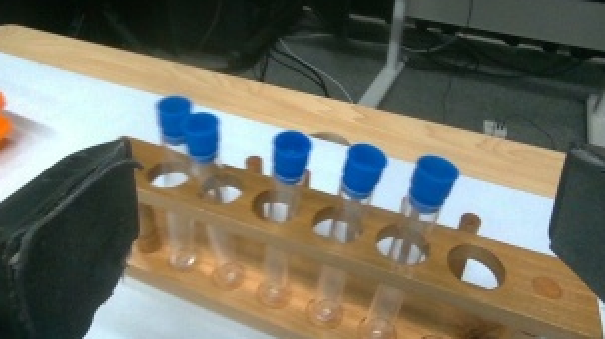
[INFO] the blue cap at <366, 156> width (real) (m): 0.014
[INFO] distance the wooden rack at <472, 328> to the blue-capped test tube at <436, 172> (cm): 11.7
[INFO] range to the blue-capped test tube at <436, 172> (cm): 16.8
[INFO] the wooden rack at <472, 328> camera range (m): 0.231
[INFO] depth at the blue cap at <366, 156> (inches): 6.8
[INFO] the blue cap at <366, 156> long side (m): 0.022
